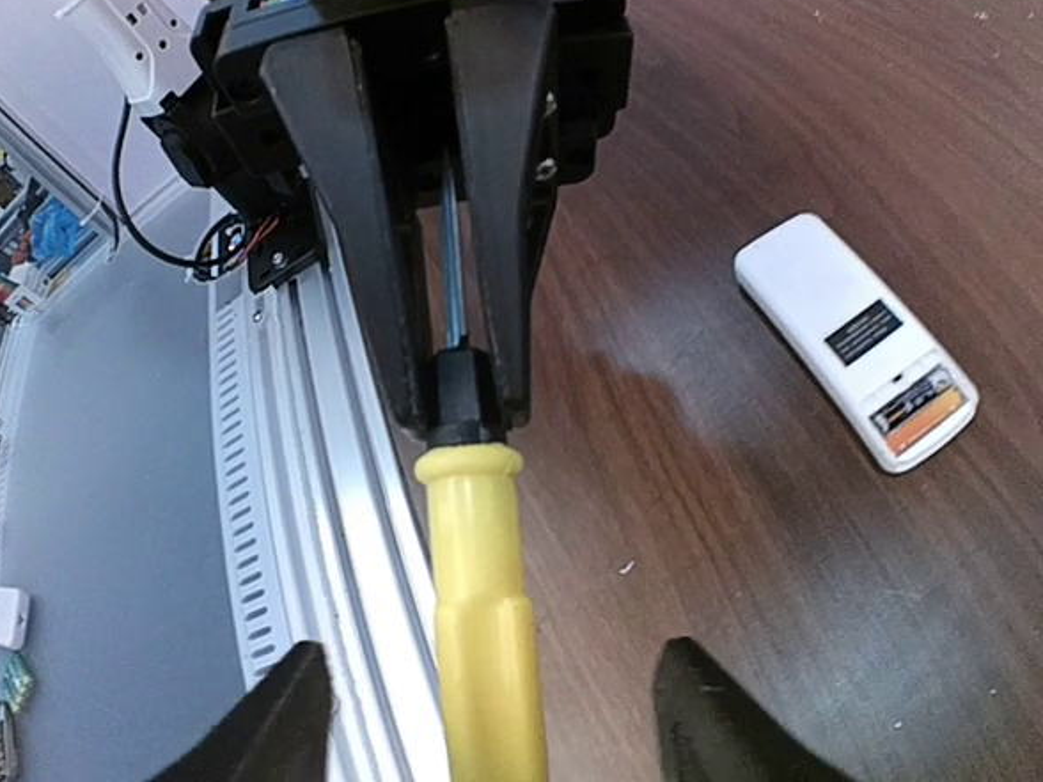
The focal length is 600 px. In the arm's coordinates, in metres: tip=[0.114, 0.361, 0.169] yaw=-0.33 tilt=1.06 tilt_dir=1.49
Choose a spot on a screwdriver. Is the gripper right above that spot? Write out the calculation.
Screwdriver: at (485, 605)
Where the gripper would land: (493, 674)
Gap right in the image ≈ 0.003 m
Gap up in the image ≈ 0.010 m
Image right, in the arm's axes = (cos(yaw), sin(yaw)) = (cos(-0.33), sin(-0.33)) = (0.946, -0.324)
Image up, in the arm's axes = (-sin(yaw), cos(yaw)) = (0.324, 0.946)
Move = gap right * image right + gap up * image up = 0.003 * (0.946, -0.324) + 0.010 * (0.324, 0.946) = (0.006, 0.008) m
Goal = tip + move = (0.114, 0.361) + (0.006, 0.008) = (0.120, 0.369) m
Length of the move = sqrt(0.006^2 + 0.008^2) = 0.010 m
Lined up (within 0.02 m)? 0.010 < 0.02, so yes
